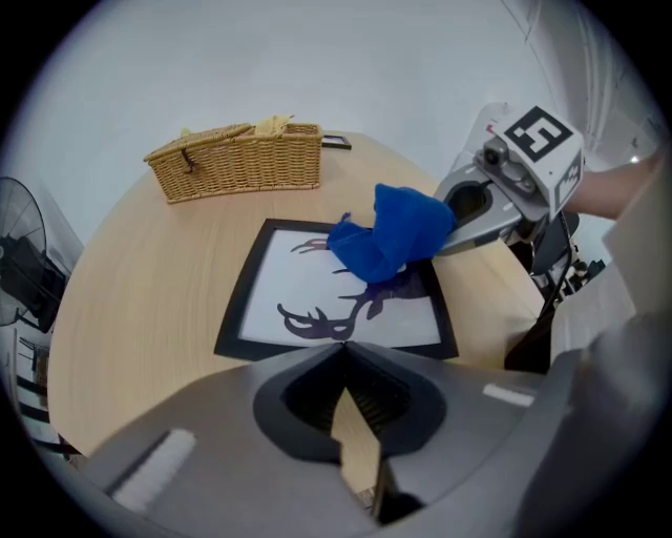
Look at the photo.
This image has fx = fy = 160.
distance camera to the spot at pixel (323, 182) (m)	0.277
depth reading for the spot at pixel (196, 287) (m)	0.128
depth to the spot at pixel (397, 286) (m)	0.151
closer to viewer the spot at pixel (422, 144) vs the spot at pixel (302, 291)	spot at pixel (302, 291)
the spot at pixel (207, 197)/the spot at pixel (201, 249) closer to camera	spot at pixel (201, 249)
